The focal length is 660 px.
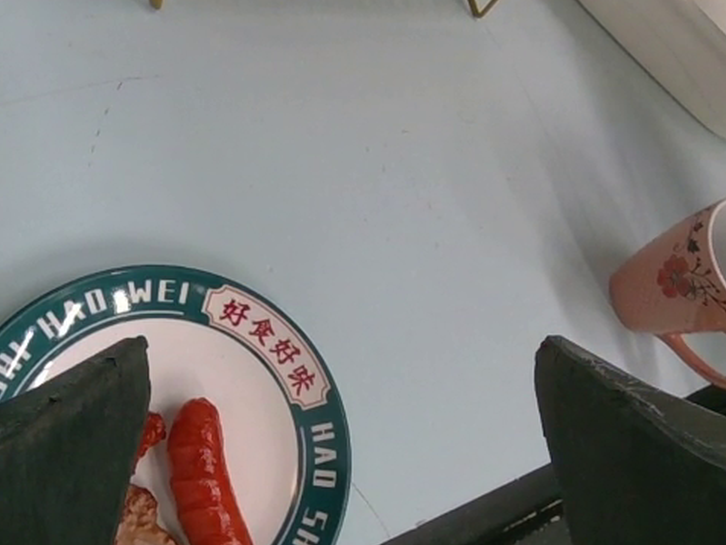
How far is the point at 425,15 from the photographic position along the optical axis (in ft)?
1.643

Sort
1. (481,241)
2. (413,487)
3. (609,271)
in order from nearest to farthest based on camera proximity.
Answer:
(413,487)
(481,241)
(609,271)

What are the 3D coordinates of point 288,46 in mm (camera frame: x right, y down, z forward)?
(-51, -155, 447)

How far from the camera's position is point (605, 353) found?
1.540 feet

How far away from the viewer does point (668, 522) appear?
89mm

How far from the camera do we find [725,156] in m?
0.584

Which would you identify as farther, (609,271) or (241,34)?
(609,271)

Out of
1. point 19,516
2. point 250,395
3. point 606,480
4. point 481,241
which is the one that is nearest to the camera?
point 19,516

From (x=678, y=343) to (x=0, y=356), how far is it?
0.424 m

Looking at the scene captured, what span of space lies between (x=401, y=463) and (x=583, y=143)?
296 mm

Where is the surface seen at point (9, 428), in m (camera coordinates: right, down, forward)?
(-0.050, 0.022, 0.090)

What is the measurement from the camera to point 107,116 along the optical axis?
384 millimetres

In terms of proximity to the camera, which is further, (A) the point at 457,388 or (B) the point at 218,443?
(A) the point at 457,388

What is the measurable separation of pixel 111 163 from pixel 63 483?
1.009ft

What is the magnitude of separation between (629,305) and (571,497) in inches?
14.60

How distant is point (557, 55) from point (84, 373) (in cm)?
51.5

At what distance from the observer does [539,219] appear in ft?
1.584

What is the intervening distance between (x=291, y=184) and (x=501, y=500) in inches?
9.30

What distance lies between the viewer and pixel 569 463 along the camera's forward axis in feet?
0.418

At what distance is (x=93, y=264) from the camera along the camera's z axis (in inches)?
14.03

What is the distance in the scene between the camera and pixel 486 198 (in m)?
0.470

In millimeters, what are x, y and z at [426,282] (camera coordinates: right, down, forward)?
(42, 6, 431)

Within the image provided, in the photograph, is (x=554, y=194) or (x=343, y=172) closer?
(x=343, y=172)
